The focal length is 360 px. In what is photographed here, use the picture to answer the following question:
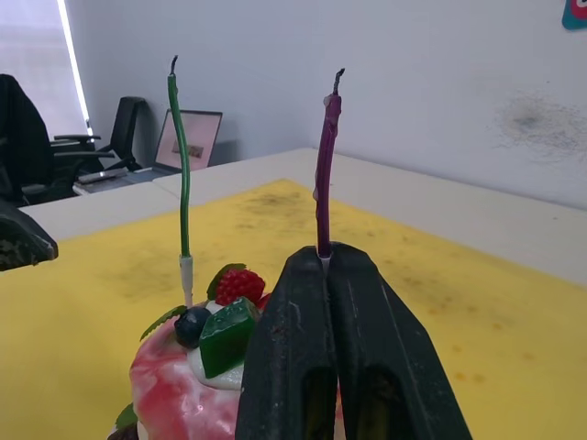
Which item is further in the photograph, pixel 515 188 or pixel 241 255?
pixel 515 188

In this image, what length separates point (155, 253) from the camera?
36.1 cm

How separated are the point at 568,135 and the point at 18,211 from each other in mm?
613

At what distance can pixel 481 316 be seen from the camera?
26.0 cm

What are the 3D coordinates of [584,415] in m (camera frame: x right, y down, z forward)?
(0.152, 0.103, 0.183)

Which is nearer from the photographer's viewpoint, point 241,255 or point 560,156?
point 241,255

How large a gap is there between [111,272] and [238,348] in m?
0.253

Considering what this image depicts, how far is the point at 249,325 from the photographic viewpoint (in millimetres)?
121

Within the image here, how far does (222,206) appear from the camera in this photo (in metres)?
0.485

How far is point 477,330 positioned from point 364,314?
0.222m

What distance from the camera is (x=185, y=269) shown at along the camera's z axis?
5.87 inches

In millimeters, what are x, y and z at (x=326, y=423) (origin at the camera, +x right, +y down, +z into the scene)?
(6, 36, 62)

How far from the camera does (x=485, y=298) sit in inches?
11.09

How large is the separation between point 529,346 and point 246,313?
0.209 metres

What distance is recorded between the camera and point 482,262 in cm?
33.4

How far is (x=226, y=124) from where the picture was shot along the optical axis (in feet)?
3.850

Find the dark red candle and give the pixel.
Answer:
(325,174)

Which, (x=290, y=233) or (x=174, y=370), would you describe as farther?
(x=290, y=233)
